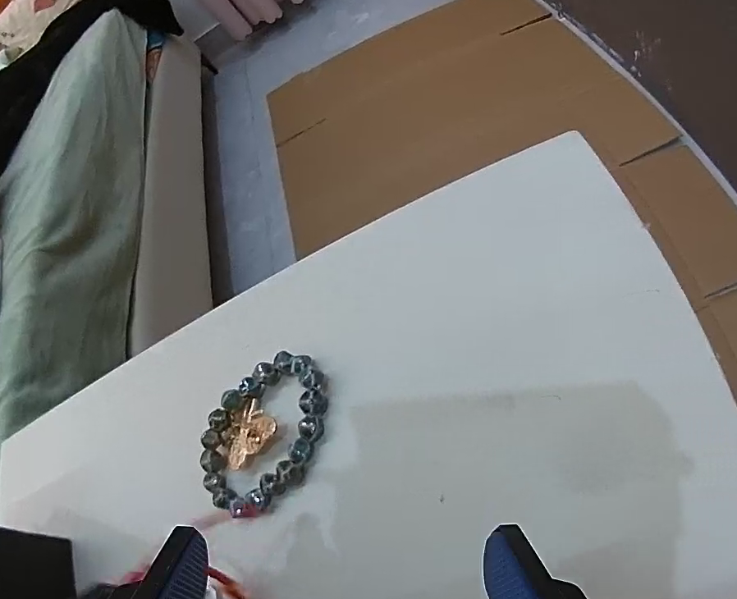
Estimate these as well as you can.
Operator: Find the distance between point column 404, row 430 and point column 582, row 0.
Options: 157 cm | 94 cm
Robot: 94 cm
Operator: Find the distance between point column 192, row 125 and point column 172, row 175.
Options: 59 cm | 39 cm | 25 cm
Robot: 25 cm
Operator: Find the distance between point column 458, row 575 and point column 506, row 105.
Options: 148 cm | 85 cm
Robot: 85 cm
Operator: Point column 192, row 125 — depth?
Options: 104 cm | 213 cm
Robot: 104 cm
Operator: Between point column 506, row 105 and point column 458, row 575, which is nearer the lens?
Options: point column 458, row 575 | point column 506, row 105
Robot: point column 458, row 575
Operator: Need depth of point column 714, row 355 from the camera.
Options: 4 cm | 14 cm | 6 cm | 9 cm
Robot: 14 cm
Operator: camera to point column 404, row 430 longer than camera to point column 582, row 0?
Options: Yes | No
Robot: No
Operator: From the camera, how far is point column 172, row 175?
Options: 85 cm | 47 cm | 154 cm | 26 cm
Robot: 85 cm
